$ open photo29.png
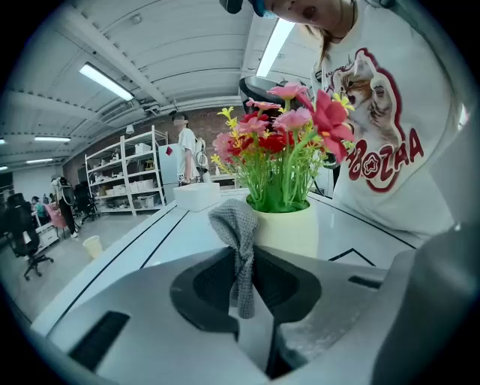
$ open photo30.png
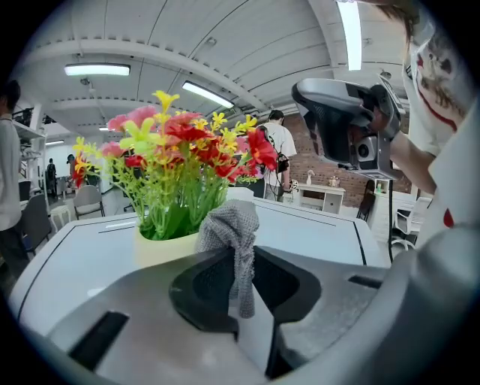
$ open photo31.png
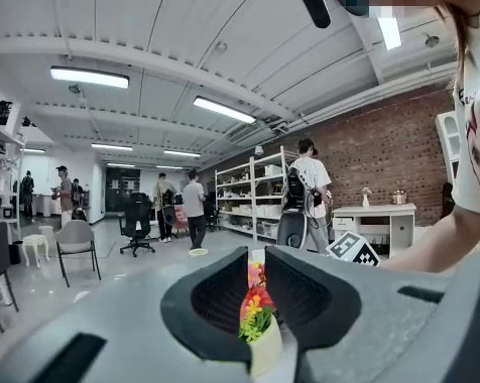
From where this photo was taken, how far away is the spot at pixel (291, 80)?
210.5 centimeters
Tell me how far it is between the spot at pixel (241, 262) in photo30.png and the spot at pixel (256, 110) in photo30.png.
364.9 centimeters
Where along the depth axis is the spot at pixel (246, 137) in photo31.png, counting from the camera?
396.6 centimeters
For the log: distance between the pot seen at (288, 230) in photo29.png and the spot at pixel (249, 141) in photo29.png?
9.6 centimeters
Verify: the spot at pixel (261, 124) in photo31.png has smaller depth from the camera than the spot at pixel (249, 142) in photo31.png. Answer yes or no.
yes
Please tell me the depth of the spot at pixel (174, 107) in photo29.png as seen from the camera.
220.3 centimeters
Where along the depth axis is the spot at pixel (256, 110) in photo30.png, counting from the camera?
282.8 centimeters
